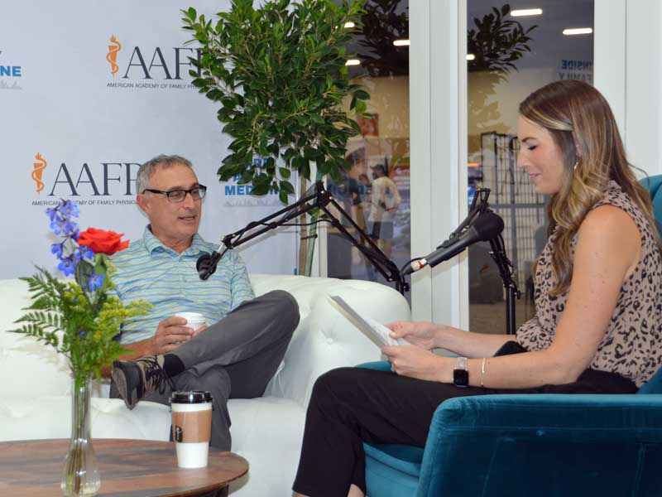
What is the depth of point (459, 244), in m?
2.34
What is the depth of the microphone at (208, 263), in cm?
333.2
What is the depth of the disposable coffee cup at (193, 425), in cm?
210.2
